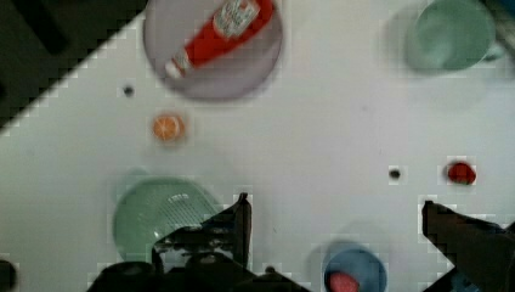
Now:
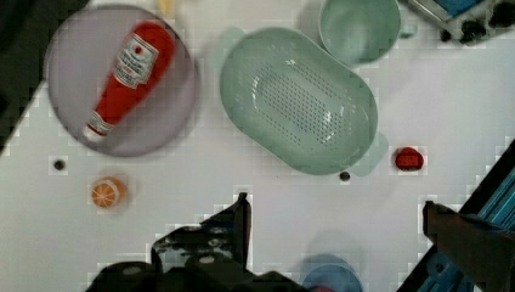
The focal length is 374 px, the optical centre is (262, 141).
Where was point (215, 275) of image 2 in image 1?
on the gripper
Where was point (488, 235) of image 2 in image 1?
on the gripper
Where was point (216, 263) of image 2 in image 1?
on the gripper
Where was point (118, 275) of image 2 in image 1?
on the gripper
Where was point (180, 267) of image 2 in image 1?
on the gripper
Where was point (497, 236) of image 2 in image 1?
on the gripper
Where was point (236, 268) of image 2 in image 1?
on the gripper
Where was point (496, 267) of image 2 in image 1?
on the gripper
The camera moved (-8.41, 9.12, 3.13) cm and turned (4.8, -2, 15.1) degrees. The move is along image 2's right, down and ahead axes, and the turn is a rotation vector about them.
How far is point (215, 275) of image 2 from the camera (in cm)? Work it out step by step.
In image 1: it moves with the camera, so can't triangulate
Depth by eye ~ 9.5 cm
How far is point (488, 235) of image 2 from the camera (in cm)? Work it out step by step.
In image 1: it moves with the camera, so can't triangulate
Depth by eye ~ 12.5 cm
